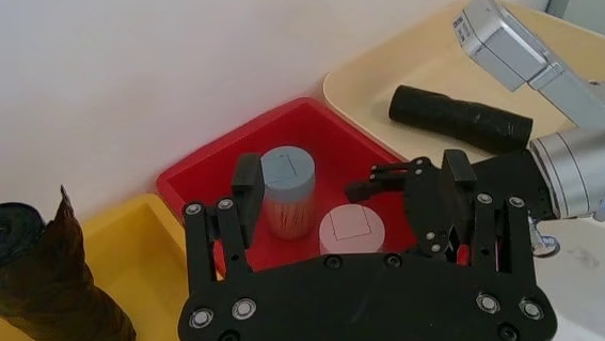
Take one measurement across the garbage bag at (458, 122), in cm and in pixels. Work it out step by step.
Actual size ~ 4.7 cm
Edge pixels: (454, 137), (466, 100)
Size in pixels = sqrt((466 - 454)**2 + (137 - 100)**2) = 39 px
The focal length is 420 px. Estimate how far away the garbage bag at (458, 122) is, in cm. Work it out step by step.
Distance = focal length * actual size / size in pixels = 420 * 4.7 / 39 = 50.6 cm
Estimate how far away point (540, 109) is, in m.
0.581
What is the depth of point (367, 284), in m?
0.111
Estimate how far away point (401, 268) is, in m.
0.115
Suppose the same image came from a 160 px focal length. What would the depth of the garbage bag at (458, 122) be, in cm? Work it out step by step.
Distance = focal length * actual size / size in pixels = 160 * 4.7 / 39 = 19.3 cm
